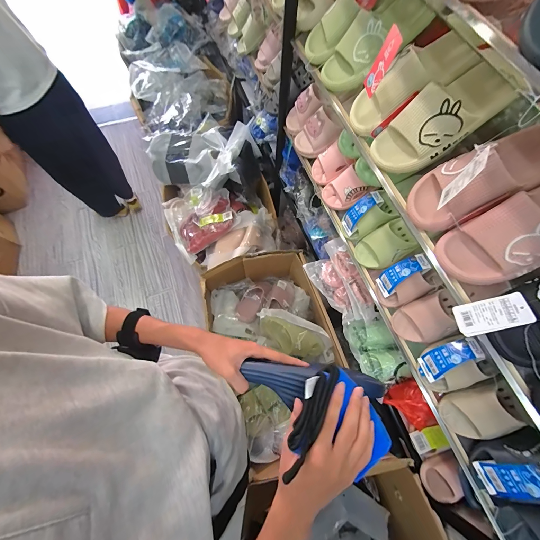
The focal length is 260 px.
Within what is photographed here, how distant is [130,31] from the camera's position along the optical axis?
1.71m

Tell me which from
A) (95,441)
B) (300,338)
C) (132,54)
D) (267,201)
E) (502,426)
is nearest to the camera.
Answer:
(95,441)

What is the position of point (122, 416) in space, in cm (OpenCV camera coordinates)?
(-16.6, 16.4, 29.0)

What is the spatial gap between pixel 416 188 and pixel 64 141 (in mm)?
1677

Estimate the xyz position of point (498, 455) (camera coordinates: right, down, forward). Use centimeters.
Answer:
(46.2, 37.4, 52.2)

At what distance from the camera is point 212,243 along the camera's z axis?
117.6 cm

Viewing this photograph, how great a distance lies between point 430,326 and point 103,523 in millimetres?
661

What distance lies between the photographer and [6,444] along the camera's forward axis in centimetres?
18.0

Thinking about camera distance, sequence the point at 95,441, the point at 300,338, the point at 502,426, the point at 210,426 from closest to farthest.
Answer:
the point at 95,441, the point at 210,426, the point at 502,426, the point at 300,338

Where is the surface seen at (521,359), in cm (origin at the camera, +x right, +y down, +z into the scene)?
(36.5, 13.0, 37.4)

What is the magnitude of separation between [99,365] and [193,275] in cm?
139.1

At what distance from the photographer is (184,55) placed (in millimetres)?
1652

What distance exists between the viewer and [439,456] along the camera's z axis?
0.75m

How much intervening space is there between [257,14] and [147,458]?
1447 mm

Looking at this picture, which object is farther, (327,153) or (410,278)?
(327,153)

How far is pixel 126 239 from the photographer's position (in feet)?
6.09

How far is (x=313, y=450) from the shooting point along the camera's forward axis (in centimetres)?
31.2

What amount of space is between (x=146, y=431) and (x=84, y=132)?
167.1cm

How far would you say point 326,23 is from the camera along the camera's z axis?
0.62 meters

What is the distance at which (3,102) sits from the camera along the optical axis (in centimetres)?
105.1

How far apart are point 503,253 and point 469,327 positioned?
0.12m

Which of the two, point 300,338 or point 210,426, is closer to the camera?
point 210,426

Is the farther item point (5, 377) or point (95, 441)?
point (95, 441)
